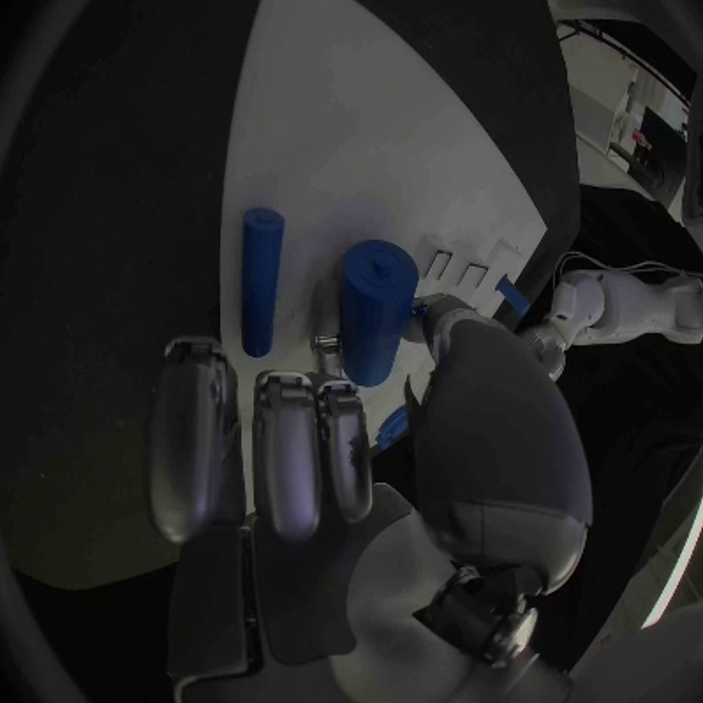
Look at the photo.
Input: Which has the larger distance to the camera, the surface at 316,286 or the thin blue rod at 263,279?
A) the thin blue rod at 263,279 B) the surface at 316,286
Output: B)
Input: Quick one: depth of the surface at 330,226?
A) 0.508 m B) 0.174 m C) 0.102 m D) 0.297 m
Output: C)
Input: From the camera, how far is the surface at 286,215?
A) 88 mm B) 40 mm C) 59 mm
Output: A)
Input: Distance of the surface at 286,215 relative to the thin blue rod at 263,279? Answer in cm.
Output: 2.3 cm
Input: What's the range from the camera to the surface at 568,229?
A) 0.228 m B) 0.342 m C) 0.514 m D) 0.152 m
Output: B)
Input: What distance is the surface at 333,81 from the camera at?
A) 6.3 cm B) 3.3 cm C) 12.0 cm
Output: A)
